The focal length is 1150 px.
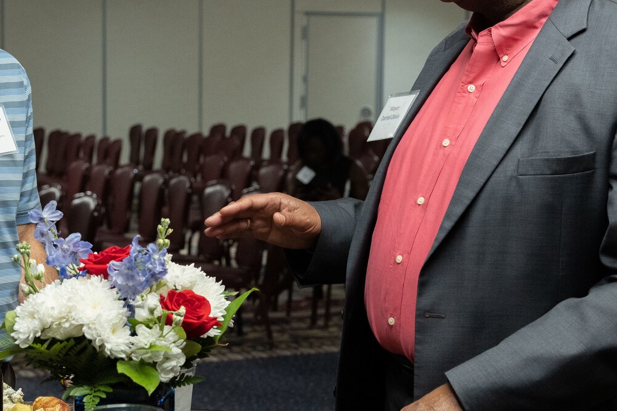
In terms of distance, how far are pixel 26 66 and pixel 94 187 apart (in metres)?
8.26

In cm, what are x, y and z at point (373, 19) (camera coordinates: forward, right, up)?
(1866, 105, 300)

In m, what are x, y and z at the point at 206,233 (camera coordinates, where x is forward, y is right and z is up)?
(2.02, -0.18, -0.05)

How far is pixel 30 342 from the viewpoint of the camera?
160 cm

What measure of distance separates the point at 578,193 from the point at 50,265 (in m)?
0.82

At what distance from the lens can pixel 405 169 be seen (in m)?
2.09

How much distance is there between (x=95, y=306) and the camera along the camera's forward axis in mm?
1588

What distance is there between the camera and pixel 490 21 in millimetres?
2062

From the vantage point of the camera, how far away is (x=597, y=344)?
5.63ft

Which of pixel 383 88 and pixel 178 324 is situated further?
pixel 383 88

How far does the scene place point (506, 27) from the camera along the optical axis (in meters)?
2.00

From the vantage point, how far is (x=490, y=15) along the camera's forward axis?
2040mm

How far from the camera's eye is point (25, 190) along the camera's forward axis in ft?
7.75

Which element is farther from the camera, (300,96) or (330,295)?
(300,96)

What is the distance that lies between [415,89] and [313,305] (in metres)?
5.78

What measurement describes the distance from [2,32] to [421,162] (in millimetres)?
14821

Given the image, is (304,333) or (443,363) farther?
(304,333)

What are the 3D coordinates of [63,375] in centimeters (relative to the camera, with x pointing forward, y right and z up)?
(166, -35, -25)

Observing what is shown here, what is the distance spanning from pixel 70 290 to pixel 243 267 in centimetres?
549

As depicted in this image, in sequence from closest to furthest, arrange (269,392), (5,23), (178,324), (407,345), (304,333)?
(178,324), (407,345), (269,392), (304,333), (5,23)

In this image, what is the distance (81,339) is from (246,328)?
637 centimetres

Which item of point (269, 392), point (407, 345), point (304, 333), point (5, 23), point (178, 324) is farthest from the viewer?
point (5, 23)

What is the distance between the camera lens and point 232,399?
5921mm
